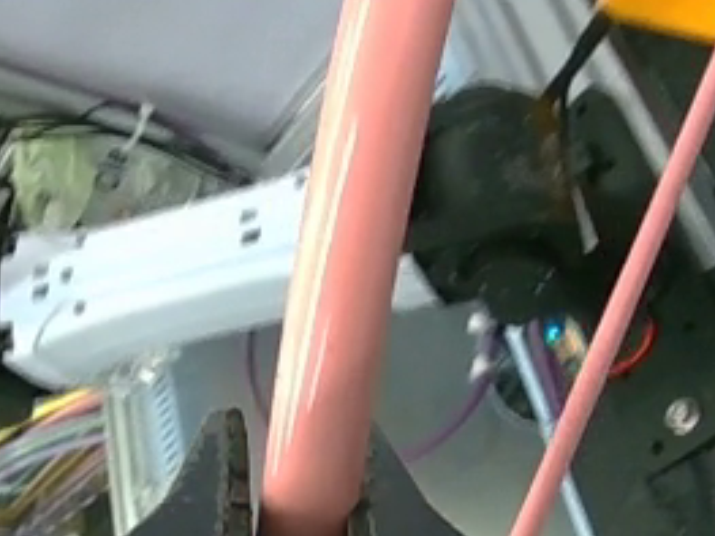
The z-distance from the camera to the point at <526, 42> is 627 millimeters.
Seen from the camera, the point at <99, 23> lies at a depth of 722 millimeters.
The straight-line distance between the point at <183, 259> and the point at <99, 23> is 341 millimeters.
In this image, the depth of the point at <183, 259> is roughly 441 millimeters.
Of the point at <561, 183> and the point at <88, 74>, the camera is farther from the point at <88, 74>.
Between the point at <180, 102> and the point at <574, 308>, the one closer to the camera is the point at <574, 308>.
